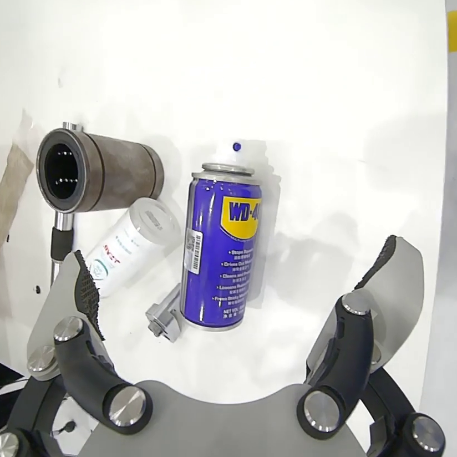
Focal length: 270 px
object width the spray can:
42 mm
the cylinder measured width:
48 mm
range to the spray can:
152 mm
